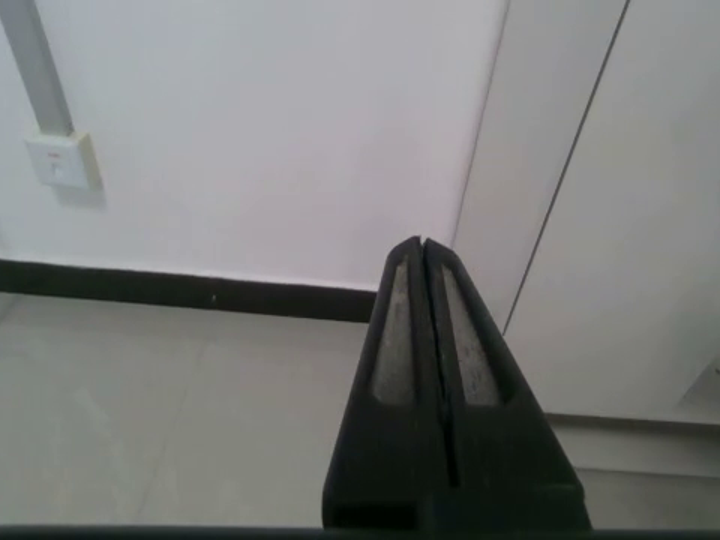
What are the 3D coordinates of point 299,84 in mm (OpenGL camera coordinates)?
(-65, 197, -522)

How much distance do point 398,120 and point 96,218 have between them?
394 mm

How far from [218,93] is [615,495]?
65.2cm

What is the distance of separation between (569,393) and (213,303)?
47.3cm

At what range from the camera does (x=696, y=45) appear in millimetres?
272

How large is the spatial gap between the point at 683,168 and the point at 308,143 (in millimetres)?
375

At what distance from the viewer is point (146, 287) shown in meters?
0.675

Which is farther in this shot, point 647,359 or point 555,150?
point 647,359

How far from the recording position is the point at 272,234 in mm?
634

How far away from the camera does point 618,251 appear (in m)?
0.364

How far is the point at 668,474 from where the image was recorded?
0.595 meters

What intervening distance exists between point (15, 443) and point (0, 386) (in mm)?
88

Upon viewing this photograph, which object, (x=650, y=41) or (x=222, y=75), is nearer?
(x=650, y=41)

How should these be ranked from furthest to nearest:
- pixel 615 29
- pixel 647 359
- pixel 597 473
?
pixel 597 473 > pixel 647 359 > pixel 615 29

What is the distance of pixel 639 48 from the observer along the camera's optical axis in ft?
0.894

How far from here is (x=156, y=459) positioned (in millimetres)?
544

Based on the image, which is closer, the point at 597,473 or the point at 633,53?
the point at 633,53

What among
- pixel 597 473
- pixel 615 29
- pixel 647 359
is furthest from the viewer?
pixel 597 473

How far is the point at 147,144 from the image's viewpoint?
564mm

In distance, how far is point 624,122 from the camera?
0.299 metres

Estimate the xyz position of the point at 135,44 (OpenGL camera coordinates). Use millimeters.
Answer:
(-227, 229, -502)

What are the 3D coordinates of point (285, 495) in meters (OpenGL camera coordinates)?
(-0.081, -0.245, -0.527)

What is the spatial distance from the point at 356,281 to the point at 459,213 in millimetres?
171
